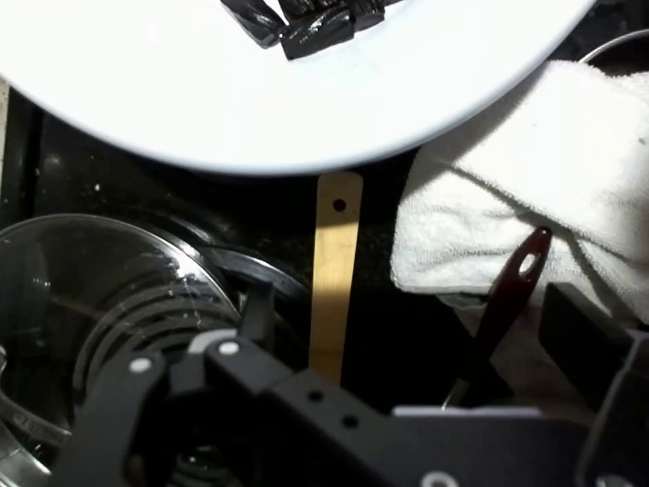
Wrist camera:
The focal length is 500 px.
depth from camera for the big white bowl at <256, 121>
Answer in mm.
About 183 mm from the camera.
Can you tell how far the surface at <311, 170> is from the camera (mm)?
Somewhere near 168 mm.
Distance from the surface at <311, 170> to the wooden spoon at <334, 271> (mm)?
My estimate is 157 mm.
